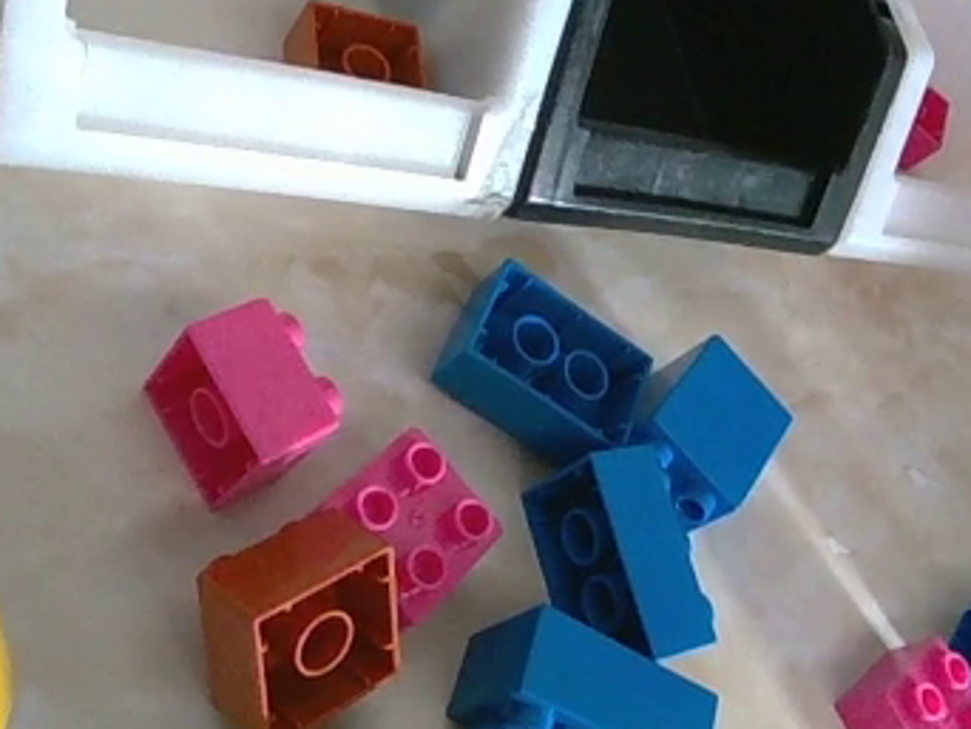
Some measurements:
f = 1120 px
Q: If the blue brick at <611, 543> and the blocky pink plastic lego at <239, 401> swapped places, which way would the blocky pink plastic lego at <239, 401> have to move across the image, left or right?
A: right
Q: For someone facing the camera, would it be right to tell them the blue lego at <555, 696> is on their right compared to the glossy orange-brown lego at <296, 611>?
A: no
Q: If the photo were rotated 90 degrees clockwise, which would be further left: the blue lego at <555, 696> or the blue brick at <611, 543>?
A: the blue lego
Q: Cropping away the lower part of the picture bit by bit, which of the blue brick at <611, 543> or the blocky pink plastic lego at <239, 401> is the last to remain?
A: the blocky pink plastic lego
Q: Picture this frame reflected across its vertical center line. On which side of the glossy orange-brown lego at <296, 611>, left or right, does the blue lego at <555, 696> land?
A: left
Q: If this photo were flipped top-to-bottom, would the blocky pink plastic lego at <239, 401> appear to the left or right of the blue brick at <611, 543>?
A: left
